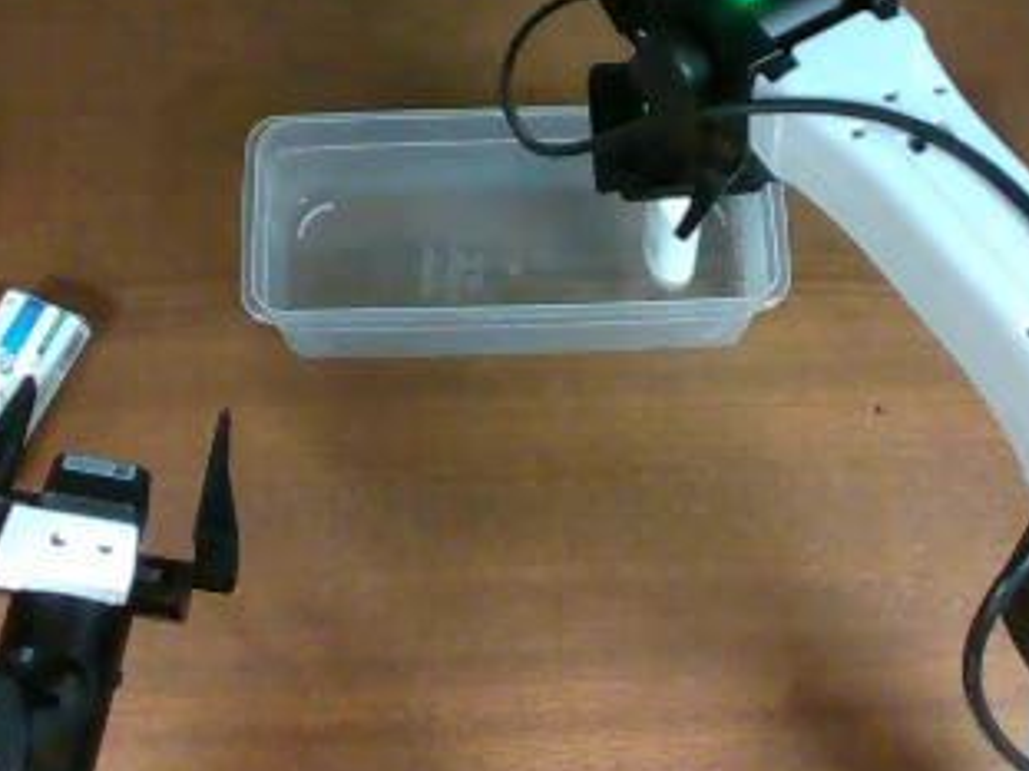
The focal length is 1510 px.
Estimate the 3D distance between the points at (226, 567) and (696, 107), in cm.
32.4
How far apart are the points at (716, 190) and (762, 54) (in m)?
0.210
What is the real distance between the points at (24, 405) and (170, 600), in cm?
12.9
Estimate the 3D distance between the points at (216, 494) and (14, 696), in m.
0.148
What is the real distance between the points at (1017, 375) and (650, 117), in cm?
25.7
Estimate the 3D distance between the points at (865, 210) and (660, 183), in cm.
21.0
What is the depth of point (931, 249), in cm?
50.6
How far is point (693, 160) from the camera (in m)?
0.705
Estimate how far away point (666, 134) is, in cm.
68.8
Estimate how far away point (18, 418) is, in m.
0.743
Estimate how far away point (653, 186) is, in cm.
73.8
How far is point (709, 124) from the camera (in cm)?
63.7
